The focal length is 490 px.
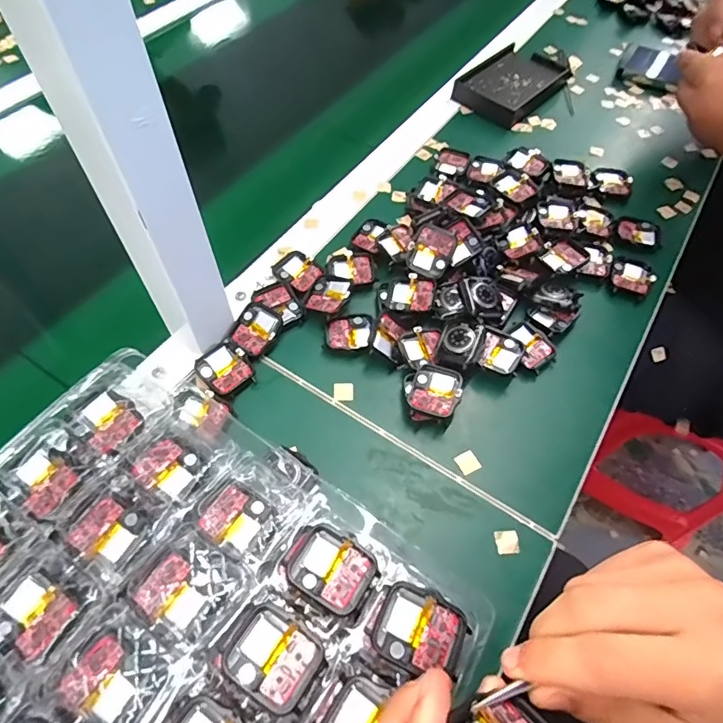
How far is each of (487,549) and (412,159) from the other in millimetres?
425

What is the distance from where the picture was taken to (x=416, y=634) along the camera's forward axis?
0.253 metres

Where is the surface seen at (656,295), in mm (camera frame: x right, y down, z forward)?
(275, -62, 461)

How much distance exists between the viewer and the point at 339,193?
0.534 metres

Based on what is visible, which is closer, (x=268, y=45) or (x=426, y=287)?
(x=426, y=287)

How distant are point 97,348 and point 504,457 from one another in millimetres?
764

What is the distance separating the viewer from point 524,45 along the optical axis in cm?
68.4

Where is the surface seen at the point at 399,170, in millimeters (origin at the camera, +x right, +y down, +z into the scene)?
(43, -214, 553)

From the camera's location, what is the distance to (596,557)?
3.457 feet

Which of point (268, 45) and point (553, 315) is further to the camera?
point (268, 45)

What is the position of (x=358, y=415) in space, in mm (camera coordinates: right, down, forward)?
(-3, 43, 394)

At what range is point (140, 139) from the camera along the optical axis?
261 millimetres

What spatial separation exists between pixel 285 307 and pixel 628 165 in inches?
16.86

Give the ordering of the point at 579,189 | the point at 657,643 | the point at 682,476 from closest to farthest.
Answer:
the point at 657,643 < the point at 579,189 < the point at 682,476

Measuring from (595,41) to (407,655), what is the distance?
854 millimetres

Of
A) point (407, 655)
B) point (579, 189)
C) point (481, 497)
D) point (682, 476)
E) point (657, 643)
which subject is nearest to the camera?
point (657, 643)

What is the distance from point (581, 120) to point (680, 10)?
354 millimetres

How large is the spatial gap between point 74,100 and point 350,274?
26.0cm

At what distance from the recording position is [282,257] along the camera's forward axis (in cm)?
47.7

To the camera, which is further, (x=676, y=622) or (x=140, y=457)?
(x=140, y=457)

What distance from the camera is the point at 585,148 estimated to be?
0.591m

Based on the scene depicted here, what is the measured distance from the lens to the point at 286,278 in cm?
45.7

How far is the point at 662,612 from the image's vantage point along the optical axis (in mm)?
199
